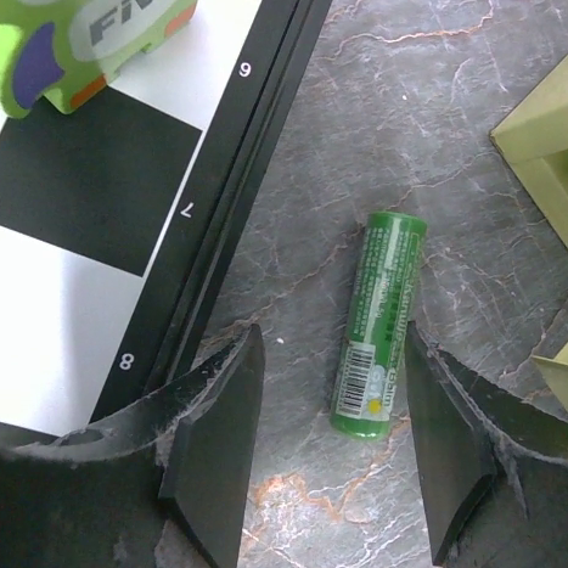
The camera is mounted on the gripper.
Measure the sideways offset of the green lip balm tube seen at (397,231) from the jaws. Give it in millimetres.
Right 19 millimetres.
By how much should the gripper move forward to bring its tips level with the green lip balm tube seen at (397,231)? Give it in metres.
Approx. 0.031 metres.
